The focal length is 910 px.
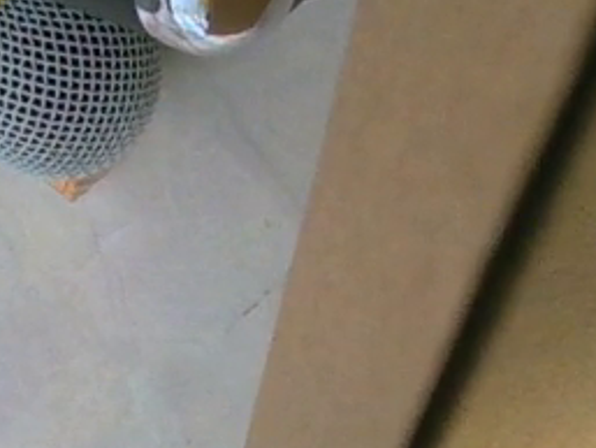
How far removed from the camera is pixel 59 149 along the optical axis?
187 millimetres

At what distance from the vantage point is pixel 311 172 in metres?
0.214

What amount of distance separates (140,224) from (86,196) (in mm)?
20

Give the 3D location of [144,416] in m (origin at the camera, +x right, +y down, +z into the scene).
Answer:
(-0.057, 0.071, 0.332)

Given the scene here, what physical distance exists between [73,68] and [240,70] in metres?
0.042

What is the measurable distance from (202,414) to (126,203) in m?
0.086

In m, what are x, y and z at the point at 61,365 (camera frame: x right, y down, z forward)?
(-0.092, 0.055, 0.348)

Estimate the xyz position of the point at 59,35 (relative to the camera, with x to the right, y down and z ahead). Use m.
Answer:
(-0.048, -0.037, 0.179)

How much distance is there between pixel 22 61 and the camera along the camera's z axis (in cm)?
17.6

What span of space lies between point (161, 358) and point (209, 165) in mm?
95

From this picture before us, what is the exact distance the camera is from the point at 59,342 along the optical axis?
0.336 metres

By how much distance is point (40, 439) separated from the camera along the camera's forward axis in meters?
0.405

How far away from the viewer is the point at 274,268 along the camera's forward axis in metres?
0.240

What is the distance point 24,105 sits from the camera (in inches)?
7.05

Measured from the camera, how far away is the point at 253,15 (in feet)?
0.379

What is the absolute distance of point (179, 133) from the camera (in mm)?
229
